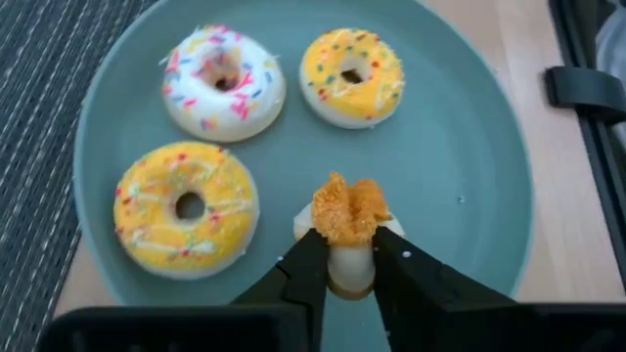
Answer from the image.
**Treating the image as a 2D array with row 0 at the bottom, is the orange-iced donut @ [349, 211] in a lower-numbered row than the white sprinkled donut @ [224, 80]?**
yes

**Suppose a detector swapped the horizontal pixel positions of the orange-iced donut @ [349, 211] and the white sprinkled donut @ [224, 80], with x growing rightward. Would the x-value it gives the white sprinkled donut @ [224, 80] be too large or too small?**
too large

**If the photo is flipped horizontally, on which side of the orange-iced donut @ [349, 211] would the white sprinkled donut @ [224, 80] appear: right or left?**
right

